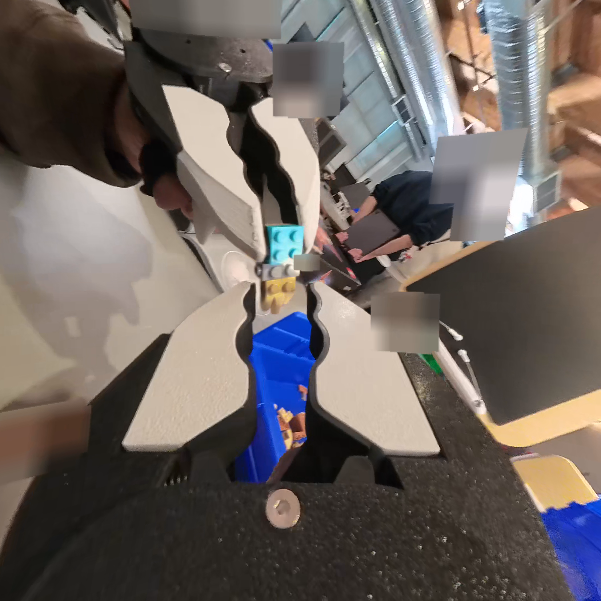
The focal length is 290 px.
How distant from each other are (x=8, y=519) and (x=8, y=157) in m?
0.270

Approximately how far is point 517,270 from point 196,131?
633 mm

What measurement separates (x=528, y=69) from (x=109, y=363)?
380.8 cm

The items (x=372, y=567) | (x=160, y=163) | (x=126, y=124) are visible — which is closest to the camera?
(x=372, y=567)

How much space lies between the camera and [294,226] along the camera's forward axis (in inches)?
4.88

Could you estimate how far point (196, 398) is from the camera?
0.233ft

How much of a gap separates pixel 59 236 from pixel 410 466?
0.295m

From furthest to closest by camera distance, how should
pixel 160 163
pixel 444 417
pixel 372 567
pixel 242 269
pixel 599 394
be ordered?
pixel 599 394
pixel 242 269
pixel 160 163
pixel 444 417
pixel 372 567

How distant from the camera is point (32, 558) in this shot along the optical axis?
4.3cm

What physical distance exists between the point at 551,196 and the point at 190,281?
16.693 feet

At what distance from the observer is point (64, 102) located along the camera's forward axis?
187 millimetres

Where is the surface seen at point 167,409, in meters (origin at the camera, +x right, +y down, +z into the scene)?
(-0.032, 0.026, 0.068)

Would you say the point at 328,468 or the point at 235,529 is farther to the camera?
the point at 328,468

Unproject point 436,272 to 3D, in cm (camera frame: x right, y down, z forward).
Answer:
(27.1, -5.6, 61.4)

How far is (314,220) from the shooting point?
0.140 meters

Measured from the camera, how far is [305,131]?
157 millimetres

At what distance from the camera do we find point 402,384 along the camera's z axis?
80mm

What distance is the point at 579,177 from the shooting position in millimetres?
4052

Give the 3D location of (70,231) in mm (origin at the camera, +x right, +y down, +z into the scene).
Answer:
(-201, -60, 243)

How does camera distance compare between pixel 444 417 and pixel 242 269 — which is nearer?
pixel 444 417

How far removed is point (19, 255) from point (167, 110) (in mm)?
168

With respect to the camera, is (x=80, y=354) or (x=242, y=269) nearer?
(x=80, y=354)

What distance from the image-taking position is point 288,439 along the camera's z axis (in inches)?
11.79
